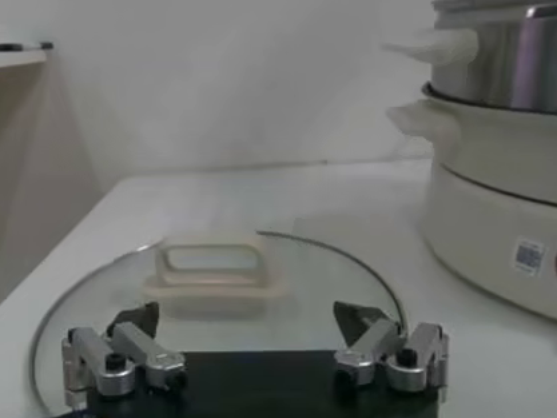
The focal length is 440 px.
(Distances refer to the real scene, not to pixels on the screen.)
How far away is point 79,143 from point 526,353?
0.646m

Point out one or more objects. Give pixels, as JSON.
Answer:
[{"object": "round glass lid", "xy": [221, 291]}]

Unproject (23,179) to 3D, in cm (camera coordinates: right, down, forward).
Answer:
(-43.5, -5.0, 69.9)

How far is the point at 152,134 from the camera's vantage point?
26.80 inches

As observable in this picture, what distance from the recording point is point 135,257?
0.437 m

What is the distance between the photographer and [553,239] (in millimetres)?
305

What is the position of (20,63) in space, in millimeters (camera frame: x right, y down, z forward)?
(-351, -199, 557)

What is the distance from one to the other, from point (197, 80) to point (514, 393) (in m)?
0.551

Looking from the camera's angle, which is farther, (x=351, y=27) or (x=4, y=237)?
(x=4, y=237)

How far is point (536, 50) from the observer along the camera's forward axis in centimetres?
28.2

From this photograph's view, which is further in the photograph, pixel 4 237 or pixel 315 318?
pixel 4 237

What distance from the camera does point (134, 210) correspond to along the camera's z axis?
0.561 m

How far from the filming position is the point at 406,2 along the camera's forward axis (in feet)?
2.053

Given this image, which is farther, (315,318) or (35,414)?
(315,318)

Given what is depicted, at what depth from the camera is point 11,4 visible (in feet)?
1.980

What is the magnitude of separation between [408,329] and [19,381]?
10.76 inches

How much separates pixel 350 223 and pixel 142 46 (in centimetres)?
40.6

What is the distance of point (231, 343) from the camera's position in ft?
1.029
